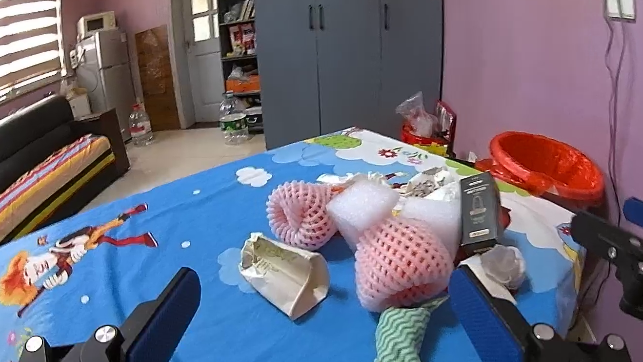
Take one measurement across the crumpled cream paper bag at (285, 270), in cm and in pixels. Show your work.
Actual size ≈ 9.9 cm
Opposite edges: (246, 239), (322, 300)
Apparent size = √((322 - 246)² + (300 - 239)²) = 97 px
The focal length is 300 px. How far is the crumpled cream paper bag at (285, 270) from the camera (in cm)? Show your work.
Distance = focal length × actual size / apparent size = 300 × 9.9 / 97 = 30.6 cm
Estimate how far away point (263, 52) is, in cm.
179.7
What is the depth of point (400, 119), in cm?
193.8
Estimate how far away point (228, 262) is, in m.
0.335
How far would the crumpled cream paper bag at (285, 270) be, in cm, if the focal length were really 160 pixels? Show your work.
Distance = focal length × actual size / apparent size = 160 × 9.9 / 97 = 16.3 cm
